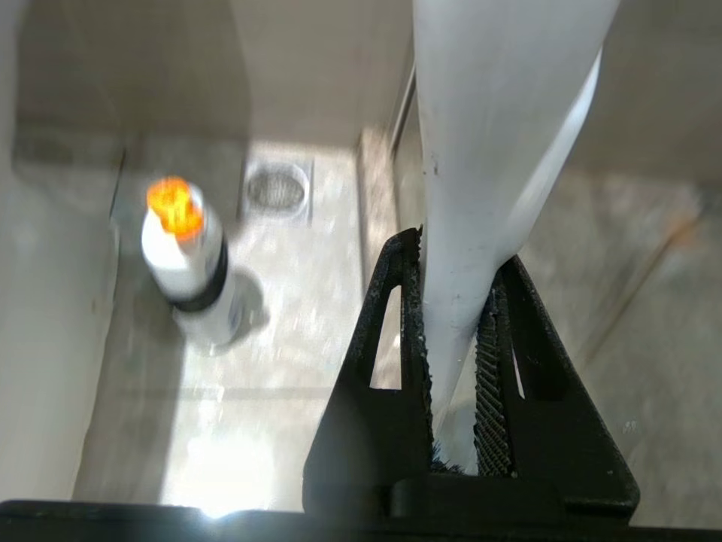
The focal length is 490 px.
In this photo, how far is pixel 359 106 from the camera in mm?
672

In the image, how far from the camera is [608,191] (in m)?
0.780

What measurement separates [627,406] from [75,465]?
2.157 ft

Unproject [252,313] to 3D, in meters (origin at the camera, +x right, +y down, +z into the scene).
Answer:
(-0.136, 0.054, 0.620)

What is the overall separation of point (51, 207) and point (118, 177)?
0.219 metres

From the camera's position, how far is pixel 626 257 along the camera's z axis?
2.378 feet

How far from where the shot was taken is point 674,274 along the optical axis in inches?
28.76

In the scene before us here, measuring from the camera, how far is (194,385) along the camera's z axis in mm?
573

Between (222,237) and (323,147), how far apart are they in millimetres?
332

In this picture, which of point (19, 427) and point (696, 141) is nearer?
point (19, 427)

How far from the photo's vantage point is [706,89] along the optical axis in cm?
62.3

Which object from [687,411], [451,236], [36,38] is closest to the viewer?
[451,236]

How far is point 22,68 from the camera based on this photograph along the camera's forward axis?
1.992ft

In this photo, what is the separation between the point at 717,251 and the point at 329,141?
0.668 m

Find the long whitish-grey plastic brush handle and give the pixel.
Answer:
[486,150]

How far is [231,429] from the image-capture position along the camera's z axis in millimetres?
559

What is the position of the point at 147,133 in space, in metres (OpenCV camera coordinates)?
(-0.300, -0.193, 0.705)

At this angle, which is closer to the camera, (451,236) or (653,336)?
(451,236)
